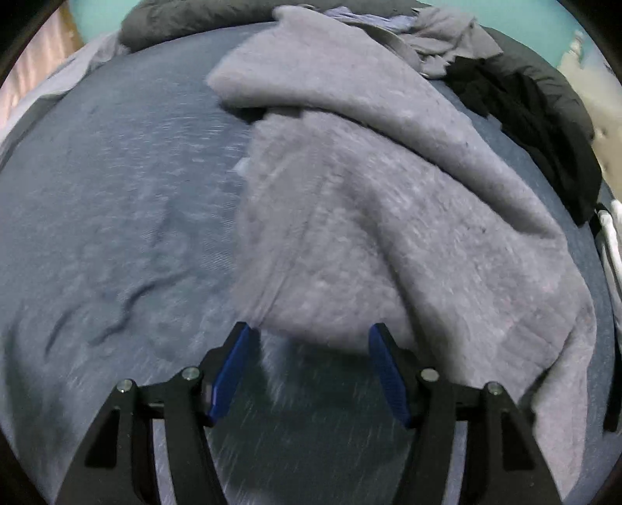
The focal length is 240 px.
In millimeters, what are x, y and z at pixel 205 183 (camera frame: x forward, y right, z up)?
(160, -79, 63)

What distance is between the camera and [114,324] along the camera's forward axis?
0.398ft

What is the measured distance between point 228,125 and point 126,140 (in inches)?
5.27

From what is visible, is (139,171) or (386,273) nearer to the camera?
(386,273)

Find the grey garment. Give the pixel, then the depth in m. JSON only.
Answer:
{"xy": [388, 217], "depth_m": 0.104}

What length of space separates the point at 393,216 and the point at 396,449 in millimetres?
128

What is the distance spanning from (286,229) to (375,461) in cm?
13.9

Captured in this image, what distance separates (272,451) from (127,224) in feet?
0.618

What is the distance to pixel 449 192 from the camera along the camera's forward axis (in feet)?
0.338

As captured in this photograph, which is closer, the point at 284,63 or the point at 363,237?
the point at 363,237

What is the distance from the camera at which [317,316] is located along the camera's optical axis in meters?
0.119

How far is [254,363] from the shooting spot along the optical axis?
121 mm

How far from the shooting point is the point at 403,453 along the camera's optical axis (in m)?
0.099

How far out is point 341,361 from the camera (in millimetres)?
123

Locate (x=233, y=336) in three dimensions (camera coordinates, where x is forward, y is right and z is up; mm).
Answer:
(101, -35, -31)

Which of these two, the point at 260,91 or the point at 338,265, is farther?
the point at 260,91

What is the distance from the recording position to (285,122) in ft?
0.435

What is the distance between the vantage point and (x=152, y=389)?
0.064 metres
